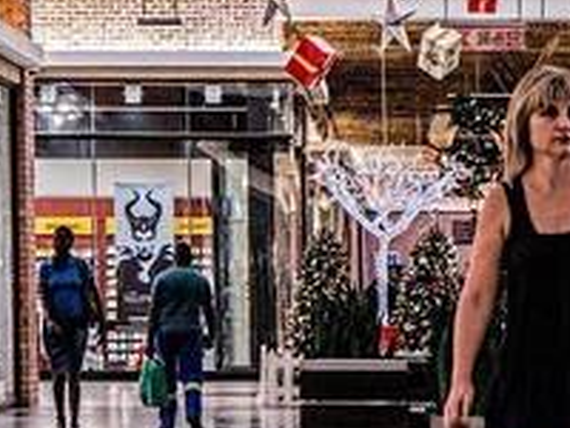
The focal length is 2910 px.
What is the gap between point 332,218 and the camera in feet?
135

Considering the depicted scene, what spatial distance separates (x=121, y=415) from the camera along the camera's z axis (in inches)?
976

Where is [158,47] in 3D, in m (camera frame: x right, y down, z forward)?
(-1.42, -1.86, 32.37)

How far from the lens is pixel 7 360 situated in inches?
1095

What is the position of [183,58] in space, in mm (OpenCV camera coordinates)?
(-1137, -1745, 32597)

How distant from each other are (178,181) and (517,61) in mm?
6450

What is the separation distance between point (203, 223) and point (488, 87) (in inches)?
372

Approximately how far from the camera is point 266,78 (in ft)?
109

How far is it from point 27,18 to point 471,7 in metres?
6.10

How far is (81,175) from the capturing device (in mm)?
35770

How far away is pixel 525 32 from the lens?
1298 inches

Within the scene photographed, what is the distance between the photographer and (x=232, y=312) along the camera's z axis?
35.7 m

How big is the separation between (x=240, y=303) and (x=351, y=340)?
21.5m

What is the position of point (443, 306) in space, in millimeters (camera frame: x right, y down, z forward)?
(763, 446, 14071)

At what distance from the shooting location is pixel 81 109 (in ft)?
116

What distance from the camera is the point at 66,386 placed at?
854 inches
